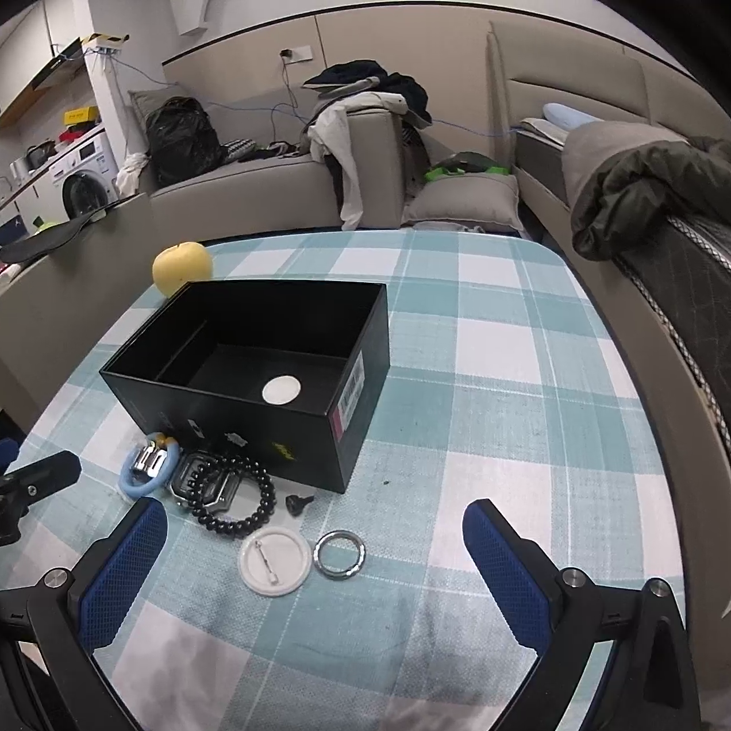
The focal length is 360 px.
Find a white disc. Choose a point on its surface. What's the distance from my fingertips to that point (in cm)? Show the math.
Where the fingertips would meet: at (319, 496), depth ≈ 12.9 cm
White disc: at (282, 389), depth ≈ 26.9 cm
Ahead = object depth - fingertip depth = 26.9 - 12.9 = 14.0 cm
Right of the fingertips ≈ -2.7 cm
Down from the fingertips ≈ -4.3 cm
Total distance = √(ahead² + right² + down²) = √(14.0² + (-2.7)² + (-4.3)²) = 14.9 cm
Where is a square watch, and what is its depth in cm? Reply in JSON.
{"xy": [211, 490], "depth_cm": 20.6}
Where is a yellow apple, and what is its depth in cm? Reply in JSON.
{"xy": [181, 268], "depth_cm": 36.5}
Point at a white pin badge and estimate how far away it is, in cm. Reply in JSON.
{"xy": [275, 558], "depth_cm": 18.3}
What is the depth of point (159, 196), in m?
1.350
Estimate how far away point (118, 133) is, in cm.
128.8
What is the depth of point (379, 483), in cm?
20.7
